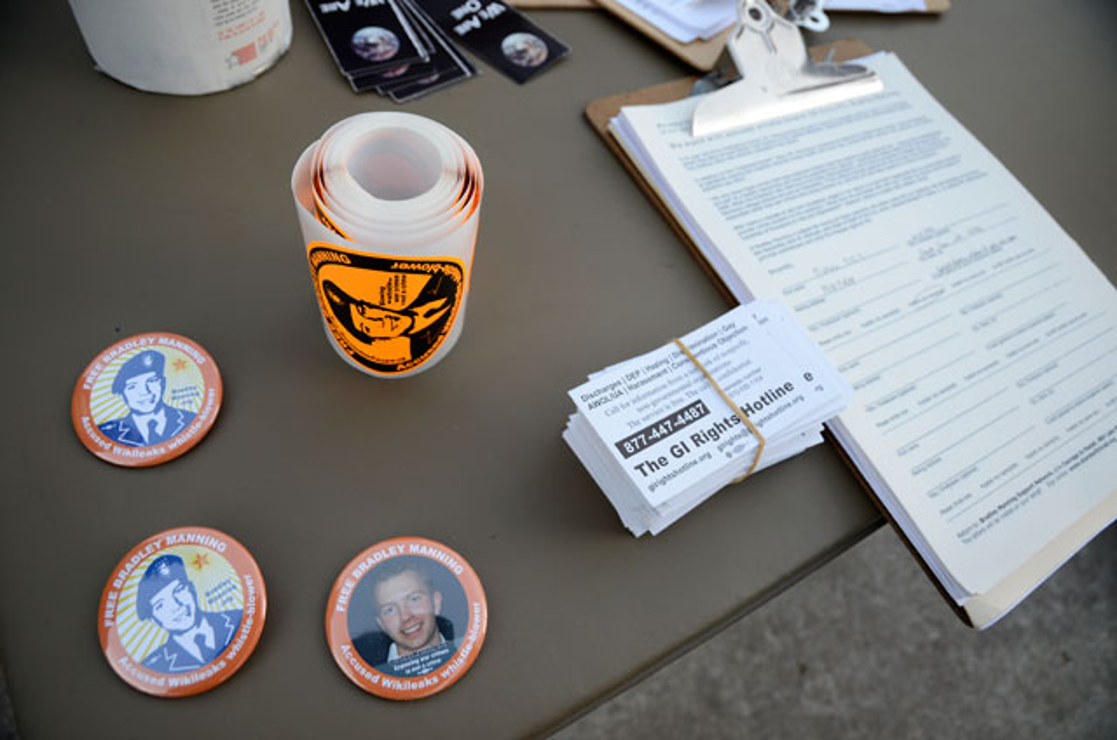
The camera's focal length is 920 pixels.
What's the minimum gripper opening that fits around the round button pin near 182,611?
My estimate is 55 millimetres.
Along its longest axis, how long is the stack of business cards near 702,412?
Approximately 90 millimetres.
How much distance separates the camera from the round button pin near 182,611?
Estimated at 283 millimetres.
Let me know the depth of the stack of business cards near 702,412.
The stack of business cards near 702,412 sits about 314 millimetres away.
